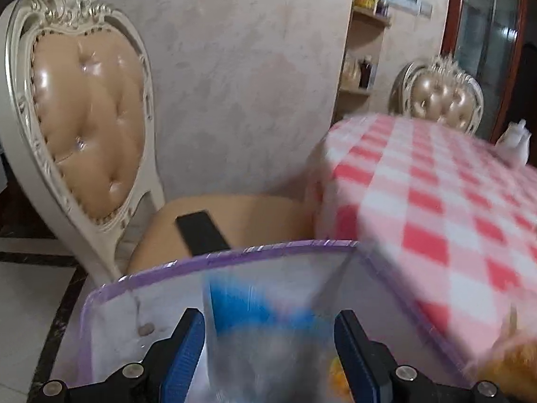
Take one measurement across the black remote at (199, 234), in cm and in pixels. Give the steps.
True size ≈ 8.0 cm
Opposite edges: (184, 243), (217, 226)
Size in the image = √((217 - 184)² + (243 - 226)²) = 37 px
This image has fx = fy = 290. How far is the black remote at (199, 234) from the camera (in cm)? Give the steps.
Distance = focal length × true size / size in the image = 290 × 8.0 / 37 = 62.7 cm
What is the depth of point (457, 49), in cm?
121.9
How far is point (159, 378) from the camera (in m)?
0.072
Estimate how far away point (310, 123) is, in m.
1.056
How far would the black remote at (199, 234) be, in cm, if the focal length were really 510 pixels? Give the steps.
Distance = focal length × true size / size in the image = 510 × 8.0 / 37 = 110.3 cm
